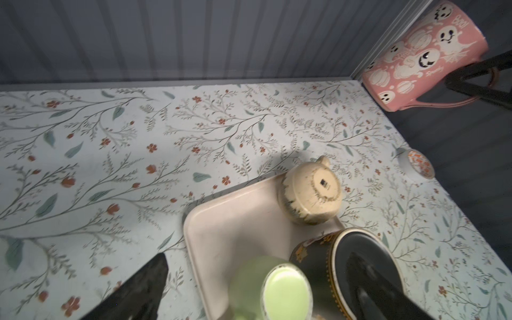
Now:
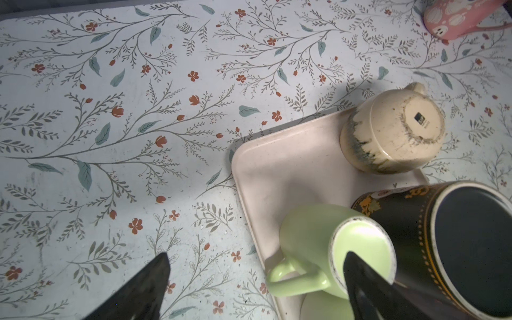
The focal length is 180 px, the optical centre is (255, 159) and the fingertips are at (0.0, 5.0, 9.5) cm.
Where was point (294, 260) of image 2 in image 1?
[239, 315]
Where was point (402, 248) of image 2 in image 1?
[319, 286]
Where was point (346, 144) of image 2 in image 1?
[281, 202]
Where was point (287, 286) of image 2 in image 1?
out of view
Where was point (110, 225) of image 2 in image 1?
[36, 310]
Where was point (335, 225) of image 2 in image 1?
[266, 274]
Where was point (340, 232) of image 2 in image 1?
[268, 280]
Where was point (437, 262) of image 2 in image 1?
[338, 293]
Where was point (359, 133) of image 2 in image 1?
[287, 194]
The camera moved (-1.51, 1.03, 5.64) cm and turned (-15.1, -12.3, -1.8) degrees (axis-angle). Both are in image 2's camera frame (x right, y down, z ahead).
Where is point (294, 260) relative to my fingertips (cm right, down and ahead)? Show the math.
In image 1: (239, 315)
Lens distortion: small
Corrected for the turn = (239, 315) rotated by (15.1, 12.3, 1.8) degrees = (274, 246)
Disparity in x = 274 - 294 = -20 px
Pixels from centre = 274 - 255 = 19 px
Depth = (focal length * move right - pixels from centre * move ahead) / disparity = (180 * (-1.51) - 19 * 5.64) / (-20) = (-271.8 - 107.16) / (-20) = -378.96 / (-20) = 18.9 cm
Right of the camera ≈ 4.1 cm
Down from the camera ≈ 9.9 cm
From the fingertips = (right, down, depth) - fingertips = (4.1, 9.9, 18.9) - (0.0, 5.0, 9.5) = (4.1, 4.9, 9.4) cm
Between the fingers? no
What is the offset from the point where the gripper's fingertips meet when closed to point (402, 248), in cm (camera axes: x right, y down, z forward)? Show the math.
In image 1: (319, 286)
Lens distortion: small
Corrected for the turn = (319, 286) rotated by (15.1, 12.3, 1.8) degrees = (351, 235)
Disparity in x = 351 - 402 = -51 px
Pixels from centre = 351 - 255 = 96 px
Depth = (focal length * move right - pixels from centre * move ahead) / disparity = (180 * (-1.51) - 96 * 5.64) / (-51) = (-271.8 - 541.44) / (-51) = -813.24 / (-51) = 15.9 cm
Right of the camera ≈ 13.0 cm
Down from the camera ≈ 7.4 cm
From the fingertips = (right, down, depth) - fingertips = (13.0, 7.4, 15.9) - (0.0, 5.0, 9.5) = (13.0, 2.4, 6.4) cm
Between the fingers? no
